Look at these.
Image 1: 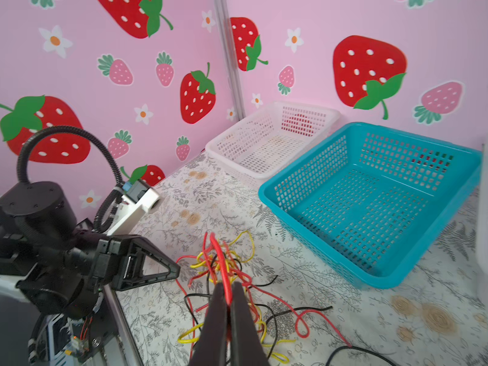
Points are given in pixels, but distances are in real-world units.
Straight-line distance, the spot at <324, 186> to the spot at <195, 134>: 53.6 cm.
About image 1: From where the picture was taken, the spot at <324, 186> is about 54.9 cm away.
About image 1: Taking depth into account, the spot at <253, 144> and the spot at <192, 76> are 32.8 cm apart.
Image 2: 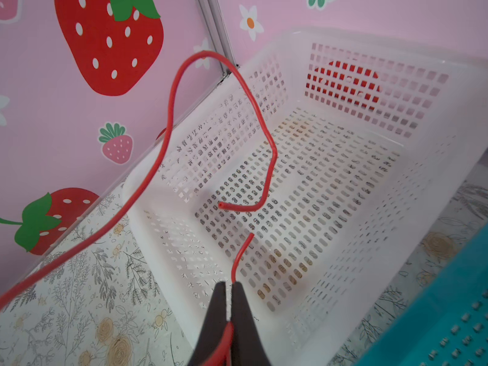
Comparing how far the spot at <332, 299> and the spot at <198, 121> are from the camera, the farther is the spot at <198, 121>.
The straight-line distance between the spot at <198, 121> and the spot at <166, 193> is 10.7 cm.
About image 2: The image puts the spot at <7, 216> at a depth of 34.8 cm.
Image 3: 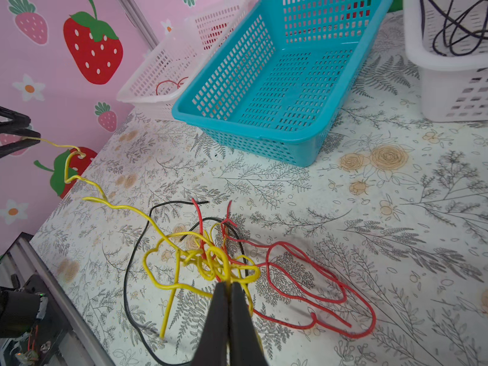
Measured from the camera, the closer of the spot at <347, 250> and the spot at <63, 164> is the spot at <347, 250>.
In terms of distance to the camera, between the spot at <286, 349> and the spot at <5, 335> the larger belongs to the spot at <5, 335>.
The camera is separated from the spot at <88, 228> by 44.0 cm.
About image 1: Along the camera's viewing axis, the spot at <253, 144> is 74.2 cm out.
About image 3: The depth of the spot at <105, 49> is 63.5 cm.
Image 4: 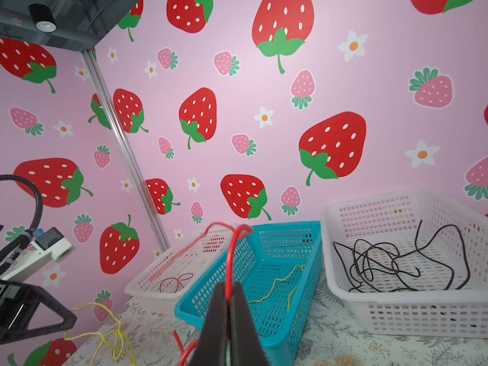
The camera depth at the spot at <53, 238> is 31.5 cm.
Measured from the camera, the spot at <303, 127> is 62.6 cm away.
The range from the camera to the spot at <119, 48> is 79.2 cm.
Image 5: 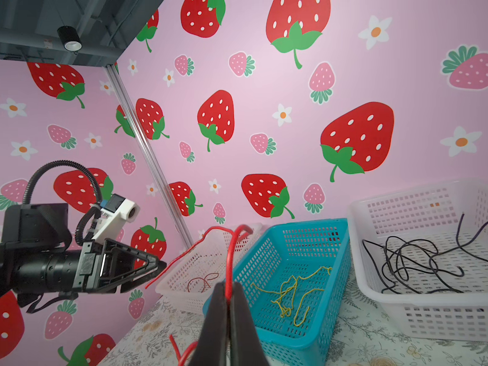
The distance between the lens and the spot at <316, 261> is 61.0 cm.
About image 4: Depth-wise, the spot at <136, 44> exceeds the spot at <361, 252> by 20.3 cm.
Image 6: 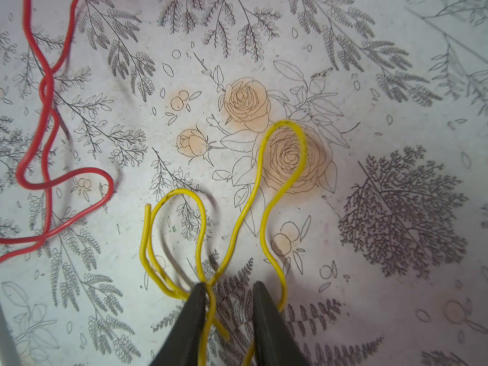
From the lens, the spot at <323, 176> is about 11.3 cm away.
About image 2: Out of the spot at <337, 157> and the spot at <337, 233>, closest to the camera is the spot at <337, 233>.
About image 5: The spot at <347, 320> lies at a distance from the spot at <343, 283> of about 6.9 cm.
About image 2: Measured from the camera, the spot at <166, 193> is 29.1 cm away.
